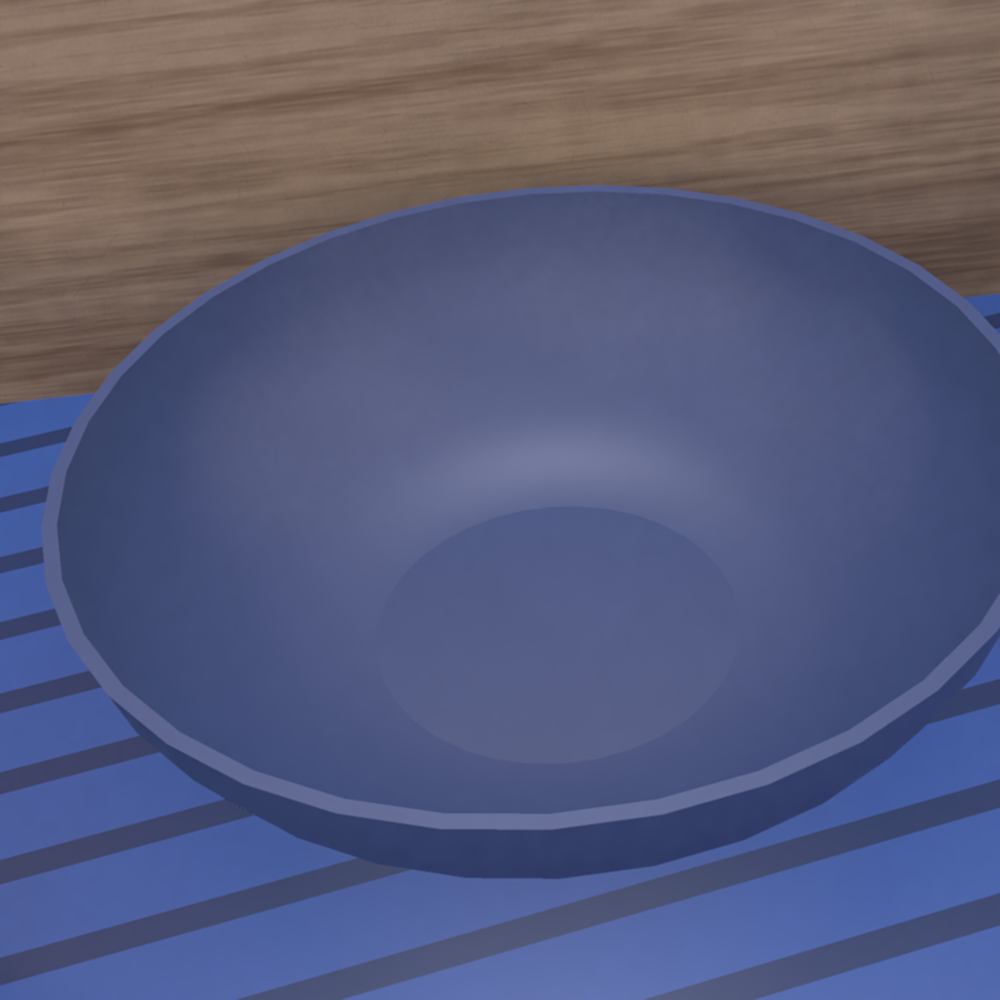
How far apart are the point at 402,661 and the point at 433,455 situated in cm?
6.3

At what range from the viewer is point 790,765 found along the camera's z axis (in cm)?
25.3

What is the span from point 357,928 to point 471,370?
150 millimetres

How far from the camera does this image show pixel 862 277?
366mm

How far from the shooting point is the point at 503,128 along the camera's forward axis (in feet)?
1.325

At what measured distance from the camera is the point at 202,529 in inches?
14.25

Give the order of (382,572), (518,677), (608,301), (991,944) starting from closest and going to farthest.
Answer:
1. (991,944)
2. (518,677)
3. (382,572)
4. (608,301)

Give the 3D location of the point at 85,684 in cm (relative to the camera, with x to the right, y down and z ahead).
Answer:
(-9.2, 4.1, 36.2)

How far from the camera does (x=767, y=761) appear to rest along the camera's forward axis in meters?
0.313

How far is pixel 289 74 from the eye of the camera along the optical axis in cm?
39.2

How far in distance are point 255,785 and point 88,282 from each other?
206 mm

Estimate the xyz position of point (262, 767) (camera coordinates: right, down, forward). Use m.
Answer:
(-0.045, 0.051, 0.311)

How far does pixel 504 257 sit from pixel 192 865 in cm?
16.6

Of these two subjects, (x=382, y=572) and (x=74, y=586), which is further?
(x=382, y=572)

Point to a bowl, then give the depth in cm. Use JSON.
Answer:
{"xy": [540, 527], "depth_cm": 38.1}

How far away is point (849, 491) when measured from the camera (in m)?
0.362

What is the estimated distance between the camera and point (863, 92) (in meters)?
0.403
